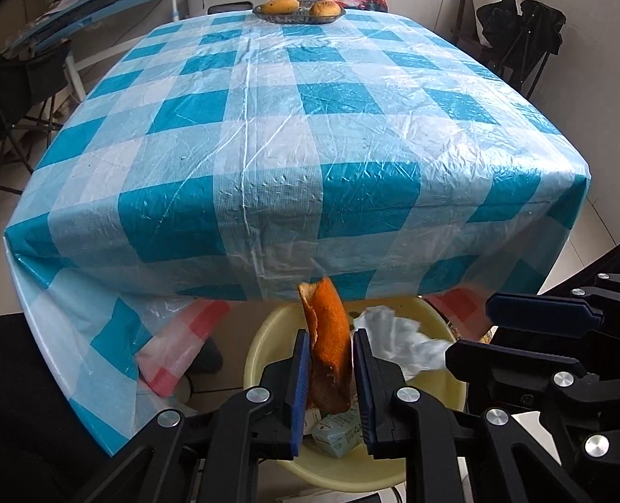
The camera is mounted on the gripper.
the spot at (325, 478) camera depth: 193 mm.
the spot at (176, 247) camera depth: 151 mm.
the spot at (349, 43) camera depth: 284 mm.
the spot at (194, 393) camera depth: 444 mm.
